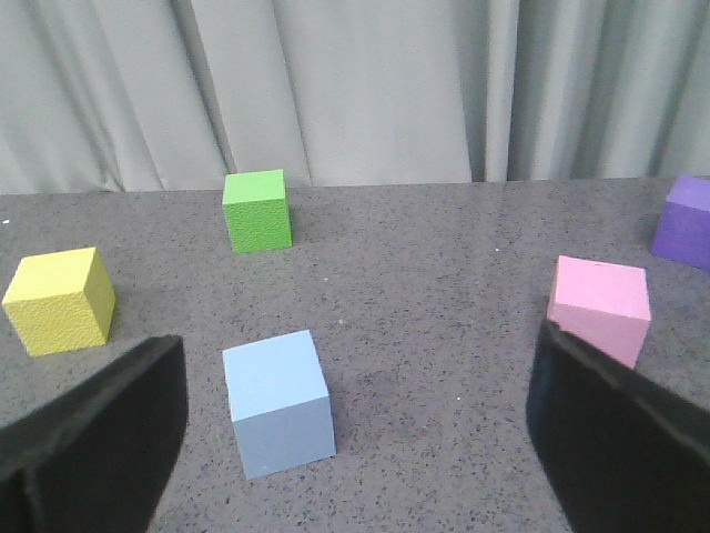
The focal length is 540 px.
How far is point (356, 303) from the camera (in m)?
0.492
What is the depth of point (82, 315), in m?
0.443
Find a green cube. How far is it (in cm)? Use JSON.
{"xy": [257, 210], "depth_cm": 53.7}
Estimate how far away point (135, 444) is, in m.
0.082
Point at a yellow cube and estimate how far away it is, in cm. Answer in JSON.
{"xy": [61, 301], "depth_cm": 43.0}
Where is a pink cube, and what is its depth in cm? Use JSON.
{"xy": [599, 305], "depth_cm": 38.7}
